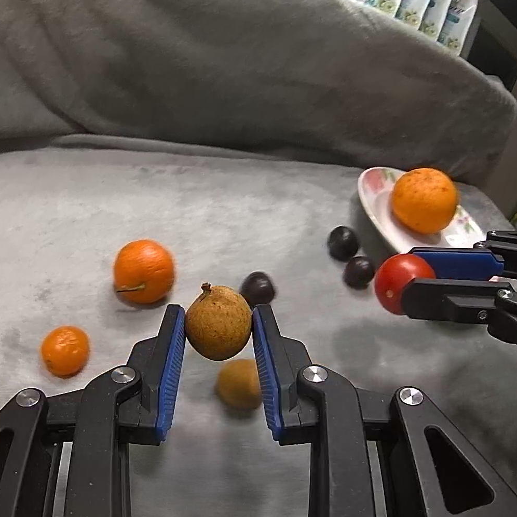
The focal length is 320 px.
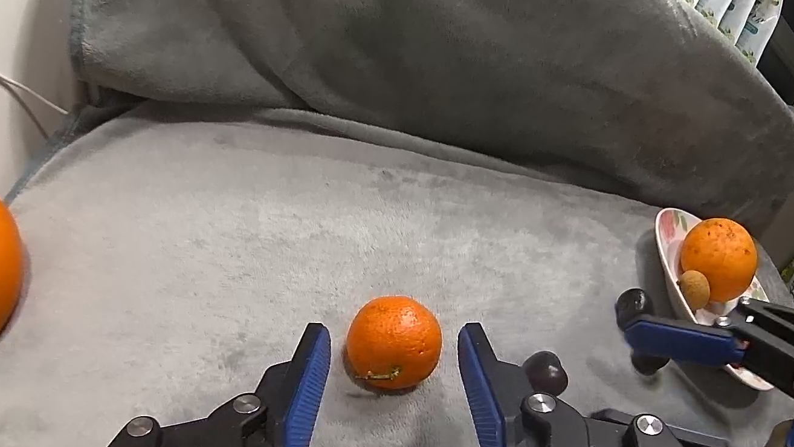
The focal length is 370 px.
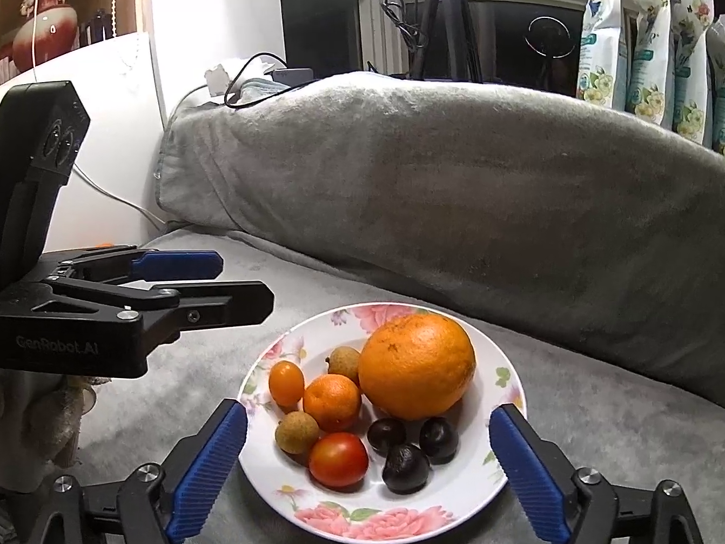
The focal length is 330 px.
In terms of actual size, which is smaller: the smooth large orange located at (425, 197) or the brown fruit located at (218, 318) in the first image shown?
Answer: The brown fruit.
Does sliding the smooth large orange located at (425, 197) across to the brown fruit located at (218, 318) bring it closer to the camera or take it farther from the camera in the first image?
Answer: Closer.
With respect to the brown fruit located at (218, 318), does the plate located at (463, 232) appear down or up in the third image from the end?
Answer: Up.
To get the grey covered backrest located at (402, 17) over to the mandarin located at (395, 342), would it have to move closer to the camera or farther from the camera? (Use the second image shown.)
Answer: Closer.
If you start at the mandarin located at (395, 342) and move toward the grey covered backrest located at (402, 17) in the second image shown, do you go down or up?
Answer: Up.
